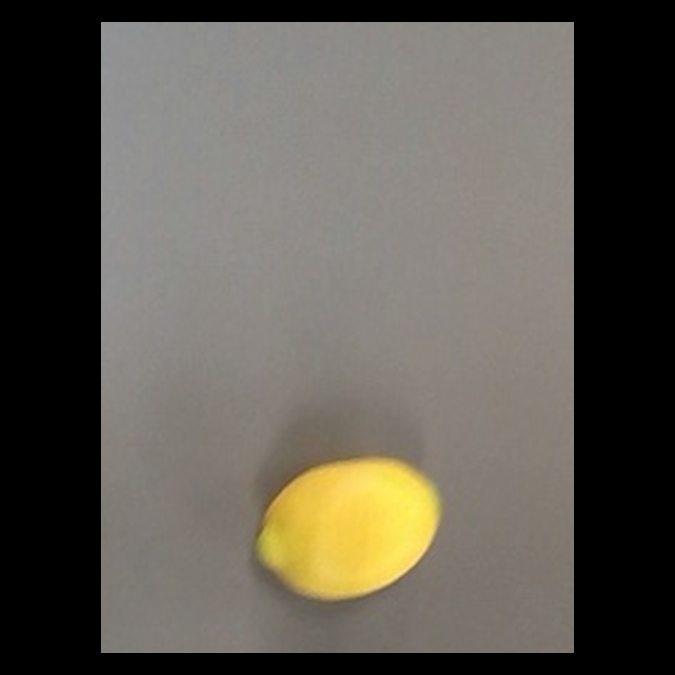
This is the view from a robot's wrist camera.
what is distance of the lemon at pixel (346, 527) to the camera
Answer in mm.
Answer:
431 mm
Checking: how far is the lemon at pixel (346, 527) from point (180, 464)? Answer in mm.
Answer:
87 mm
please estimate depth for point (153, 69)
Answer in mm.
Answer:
456 mm
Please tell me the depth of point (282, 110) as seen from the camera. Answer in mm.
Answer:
476 mm
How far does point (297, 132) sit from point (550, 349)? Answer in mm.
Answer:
180 mm
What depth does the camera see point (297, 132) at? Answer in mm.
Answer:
478 mm
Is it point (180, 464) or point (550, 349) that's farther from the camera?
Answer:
point (550, 349)
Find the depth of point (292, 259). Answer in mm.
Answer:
475 mm
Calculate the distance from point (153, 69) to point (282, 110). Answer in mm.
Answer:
64 mm
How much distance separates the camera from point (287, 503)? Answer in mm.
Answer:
437 mm
